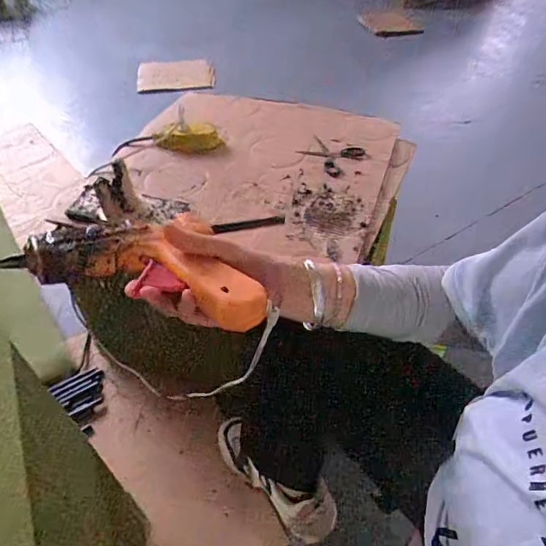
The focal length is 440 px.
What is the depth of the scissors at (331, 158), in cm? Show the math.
Edge pixels: (297, 152), (366, 156)
True span across the line of sight ≈ 14.8 cm
Apparent span = √((366 − 297)² + (156 − 152)²) = 69 px
Distance = focal length × true span / apparent span = 440 × 14.8 / 69 = 94.4 cm
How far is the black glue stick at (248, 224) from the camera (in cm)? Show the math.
Edge pixels: (211, 230), (285, 219)
True span across the line of sight ≈ 8.3 cm
Apparent span = √((285 − 211)² + (230 − 219)²) = 75 px
Distance = focal length × true span / apparent span = 440 × 8.3 / 75 = 48.7 cm
